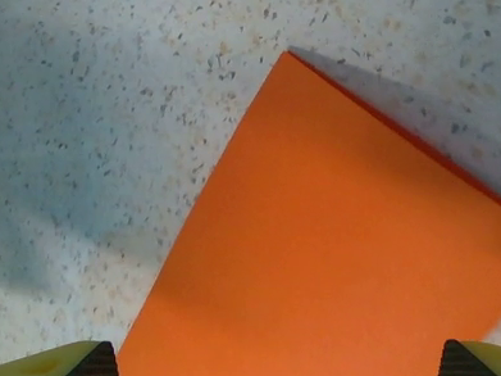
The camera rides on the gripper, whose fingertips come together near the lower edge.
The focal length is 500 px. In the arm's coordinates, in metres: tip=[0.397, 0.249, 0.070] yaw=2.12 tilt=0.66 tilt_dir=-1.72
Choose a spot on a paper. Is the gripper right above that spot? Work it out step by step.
Paper: at (320, 303)
Going straight down, the gripper lands at: (385, 289)
Gap right in the image ≈ -0.022 m
Gap up in the image ≈ -0.007 m
Image right, in the arm's axes = (cos(yaw), sin(yaw)) = (cos(2.12), sin(2.12)) = (-0.522, 0.853)
Image up, in the arm's axes = (-sin(yaw), cos(yaw)) = (-0.853, -0.522)
Move = gap right · image right + gap up · image up = -0.022 · (-0.522, 0.853) + (-0.007) · (-0.853, -0.522) = (0.017, -0.015) m
Goal = tip + move = (0.397, 0.249) + (0.017, -0.015) = (0.414, 0.234) m
Distance to move = √(0.017² + (-0.015)²) = 0.023 m
Lined up (within 0.02 m)? 0.023 ≥ 0.02, so no
